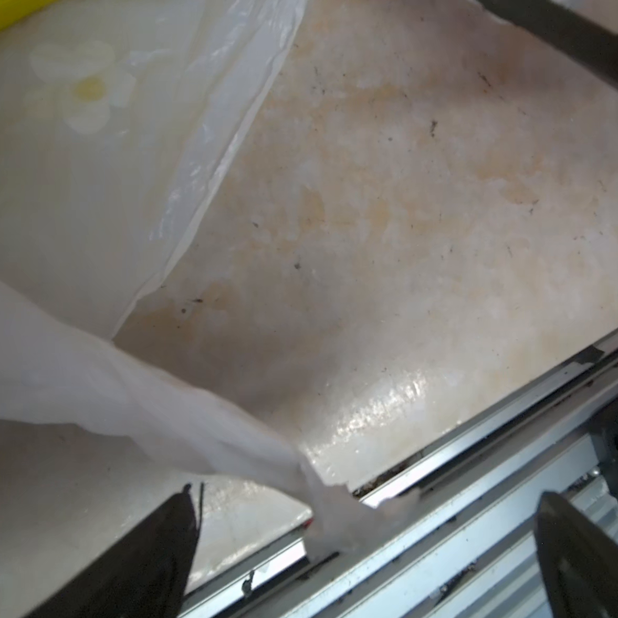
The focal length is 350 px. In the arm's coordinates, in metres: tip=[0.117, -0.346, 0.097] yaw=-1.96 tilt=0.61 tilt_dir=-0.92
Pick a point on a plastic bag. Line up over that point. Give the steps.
Plastic bag: at (64, 140)
Spot straight below the gripper: (302, 426)
Error right in the image: about -0.103 m
Error up in the image: about 0.123 m
Image right, in the arm's axes = (cos(yaw), sin(yaw)) = (cos(-1.96), sin(-1.96)) = (-0.379, -0.925)
Image up, in the arm's axes = (-sin(yaw), cos(yaw)) = (0.925, -0.379)
Move = error right * image right + error up * image up = -0.103 * (-0.379, -0.925) + 0.123 * (0.925, -0.379) = (0.153, 0.049) m
Goal = tip + move = (0.117, -0.346) + (0.153, 0.049) = (0.270, -0.297) m
Distance to move = sqrt(0.153^2 + 0.049^2) = 0.161 m
Already lined up (within 0.02 m)? 0.161 >= 0.02, so no
